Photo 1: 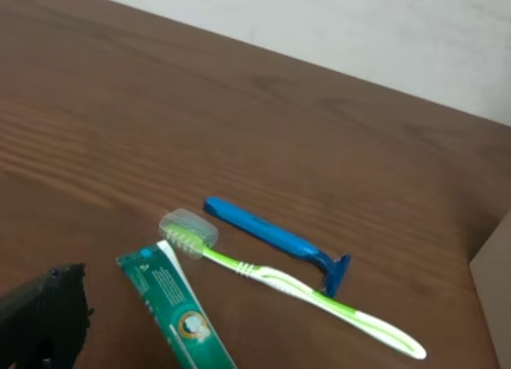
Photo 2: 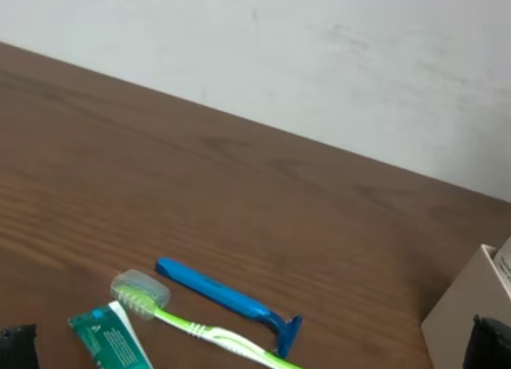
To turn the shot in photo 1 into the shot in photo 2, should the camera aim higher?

yes

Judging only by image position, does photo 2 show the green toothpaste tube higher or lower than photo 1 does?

lower

